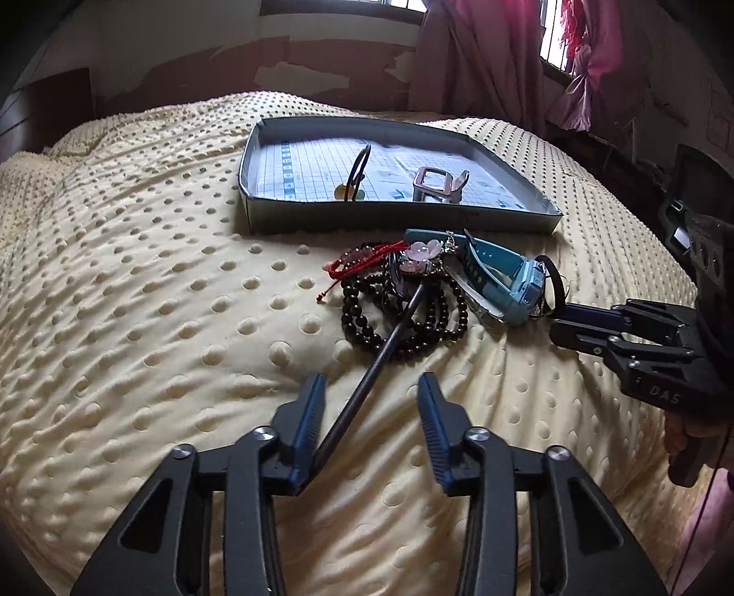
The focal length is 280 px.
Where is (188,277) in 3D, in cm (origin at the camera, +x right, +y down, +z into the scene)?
(-10.1, -1.8, 13.5)

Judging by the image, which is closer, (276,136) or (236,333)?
(236,333)

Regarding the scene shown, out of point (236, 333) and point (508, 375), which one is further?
point (508, 375)

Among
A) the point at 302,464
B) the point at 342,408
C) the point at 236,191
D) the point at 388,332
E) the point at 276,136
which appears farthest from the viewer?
the point at 276,136

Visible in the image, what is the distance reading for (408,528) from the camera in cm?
8.8

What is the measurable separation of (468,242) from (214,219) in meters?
0.199

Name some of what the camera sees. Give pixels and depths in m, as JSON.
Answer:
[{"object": "cardboard tray", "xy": [404, 220], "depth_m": 0.212}]

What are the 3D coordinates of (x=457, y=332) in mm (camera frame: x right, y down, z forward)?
(51, 13, 157)

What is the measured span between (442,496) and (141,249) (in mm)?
224

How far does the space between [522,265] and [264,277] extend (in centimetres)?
18.1

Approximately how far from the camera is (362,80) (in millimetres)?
840

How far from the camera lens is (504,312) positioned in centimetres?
17.4

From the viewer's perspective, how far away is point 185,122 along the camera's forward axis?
345 mm

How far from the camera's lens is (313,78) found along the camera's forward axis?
0.807 metres

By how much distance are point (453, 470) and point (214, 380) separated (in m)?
0.097

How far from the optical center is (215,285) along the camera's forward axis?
137mm

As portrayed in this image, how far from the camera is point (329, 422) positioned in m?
0.109

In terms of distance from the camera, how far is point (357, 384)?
124 mm
